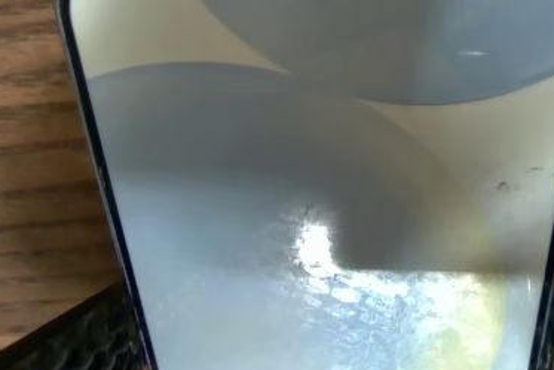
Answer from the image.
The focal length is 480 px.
The gap from the gripper tips to the phone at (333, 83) is around 48 mm.
